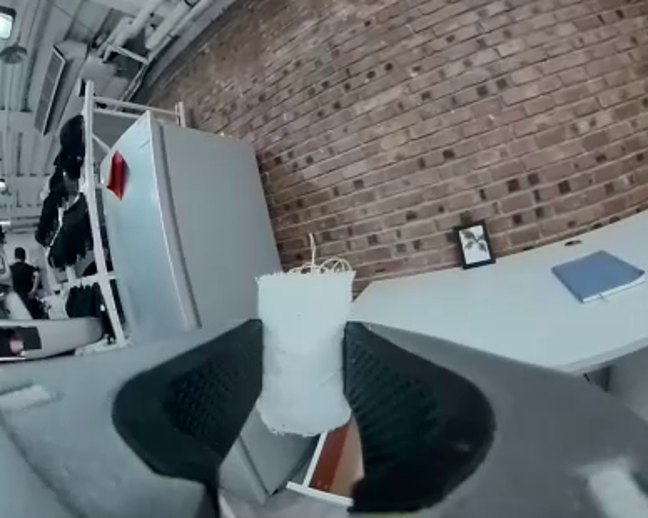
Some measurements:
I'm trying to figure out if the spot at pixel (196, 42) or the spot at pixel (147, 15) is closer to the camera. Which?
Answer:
the spot at pixel (147, 15)
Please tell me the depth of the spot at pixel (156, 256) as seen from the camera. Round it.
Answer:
approximately 70 cm
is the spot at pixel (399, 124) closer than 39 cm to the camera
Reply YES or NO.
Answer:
NO
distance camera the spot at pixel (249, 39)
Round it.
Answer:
approximately 102 cm
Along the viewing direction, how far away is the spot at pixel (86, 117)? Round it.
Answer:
approximately 78 cm
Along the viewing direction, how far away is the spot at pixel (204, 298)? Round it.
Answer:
approximately 77 cm
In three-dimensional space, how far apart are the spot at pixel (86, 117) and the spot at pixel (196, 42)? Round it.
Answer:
approximately 97 cm
